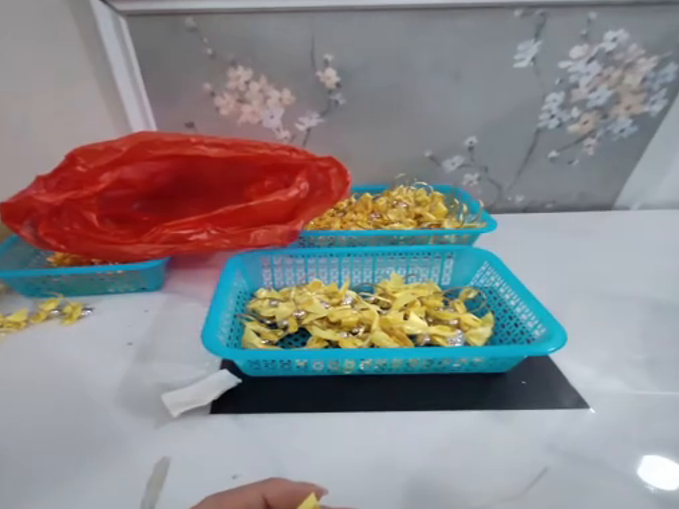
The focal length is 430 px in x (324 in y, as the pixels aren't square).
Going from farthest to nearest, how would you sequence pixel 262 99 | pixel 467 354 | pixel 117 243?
pixel 262 99, pixel 117 243, pixel 467 354

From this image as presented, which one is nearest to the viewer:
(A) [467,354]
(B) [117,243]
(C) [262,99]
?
(A) [467,354]

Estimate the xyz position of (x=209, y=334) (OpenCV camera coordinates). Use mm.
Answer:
(-103, 84, 320)

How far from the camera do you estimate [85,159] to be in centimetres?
45.3

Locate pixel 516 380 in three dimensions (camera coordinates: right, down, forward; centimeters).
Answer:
(14.8, 14.1, 36.0)

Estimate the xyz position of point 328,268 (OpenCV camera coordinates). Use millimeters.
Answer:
(-13, 23, 474)

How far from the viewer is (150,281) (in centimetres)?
47.1

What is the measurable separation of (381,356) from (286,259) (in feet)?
0.630

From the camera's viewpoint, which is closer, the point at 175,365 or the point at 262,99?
the point at 175,365

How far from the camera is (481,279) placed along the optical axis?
17.88 inches

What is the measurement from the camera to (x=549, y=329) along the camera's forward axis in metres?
0.349

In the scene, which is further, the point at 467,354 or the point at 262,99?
the point at 262,99

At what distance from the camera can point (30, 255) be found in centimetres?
50.1

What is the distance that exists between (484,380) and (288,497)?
0.827ft

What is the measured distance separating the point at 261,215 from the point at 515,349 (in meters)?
0.299

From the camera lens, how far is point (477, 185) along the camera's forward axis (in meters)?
0.718

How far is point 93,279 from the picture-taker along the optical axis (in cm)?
45.8

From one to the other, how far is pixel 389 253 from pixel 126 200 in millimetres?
381

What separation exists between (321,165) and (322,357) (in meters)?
0.301

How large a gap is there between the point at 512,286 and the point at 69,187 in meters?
0.492

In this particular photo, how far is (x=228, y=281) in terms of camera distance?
0.401 meters

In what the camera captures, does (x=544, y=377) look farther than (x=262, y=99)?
No

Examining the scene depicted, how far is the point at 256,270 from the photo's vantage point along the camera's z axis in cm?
46.5
